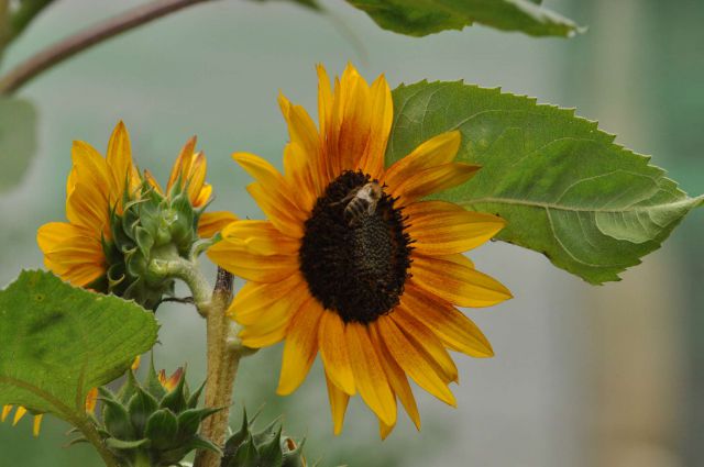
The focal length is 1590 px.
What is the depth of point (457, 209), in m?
0.530
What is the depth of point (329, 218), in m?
0.533
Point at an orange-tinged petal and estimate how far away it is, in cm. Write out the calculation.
Location: (370, 374)
Edge pixels: (350, 323), (389, 424)
Apparent span = √((389 - 350)² + (424 - 323)²) = 108 px
Real span ≈ 3.5 cm
Depth = focal length · real span / apparent span = 1590 · 3.5 / 108 = 51.5 cm
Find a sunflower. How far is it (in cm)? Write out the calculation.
Location: (360, 256)
Edge pixels: (320, 68), (389, 431)
Apparent span = √((389 - 320)² + (431 - 68)²) = 369 px
Real span ≈ 12.2 cm
Depth = focal length · real span / apparent span = 1590 · 12.2 / 369 = 52.6 cm
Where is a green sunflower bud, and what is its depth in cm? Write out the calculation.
Location: (147, 244)
Edge pixels: (123, 297), (173, 190)
Apparent span = √((173 - 123)² + (297 - 190)²) = 118 px
Real span ≈ 3.9 cm
Depth = focal length · real span / apparent span = 1590 · 3.9 / 118 = 52.6 cm
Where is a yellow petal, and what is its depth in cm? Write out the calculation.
Location: (449, 228)
Edge pixels: (409, 225), (499, 230)
Apparent span = √((499 - 409)² + (230 - 225)²) = 90 px
Real span ≈ 3.0 cm
Depth = focal length · real span / apparent span = 1590 · 3.0 / 90 = 53.0 cm
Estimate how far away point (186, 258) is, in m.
0.529
